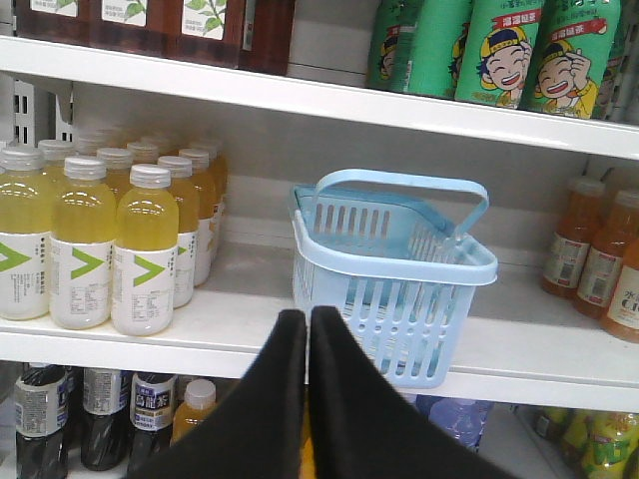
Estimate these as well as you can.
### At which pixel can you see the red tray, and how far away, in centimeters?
not in view

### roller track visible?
nope

